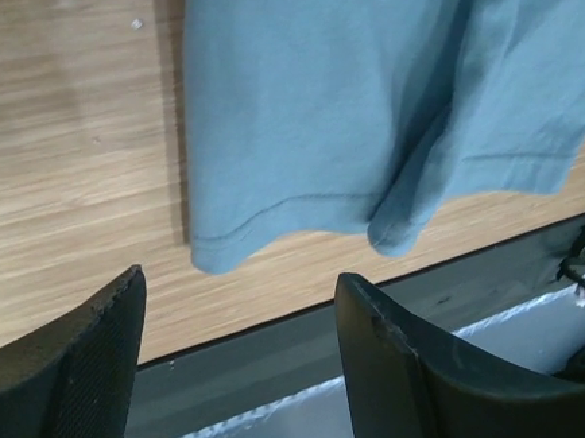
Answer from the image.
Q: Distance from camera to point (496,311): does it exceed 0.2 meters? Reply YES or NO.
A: YES.
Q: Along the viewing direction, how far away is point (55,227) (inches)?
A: 7.5 inches.
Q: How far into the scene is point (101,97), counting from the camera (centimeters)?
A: 16.2 centimeters.
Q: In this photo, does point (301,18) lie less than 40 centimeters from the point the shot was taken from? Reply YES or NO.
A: YES.
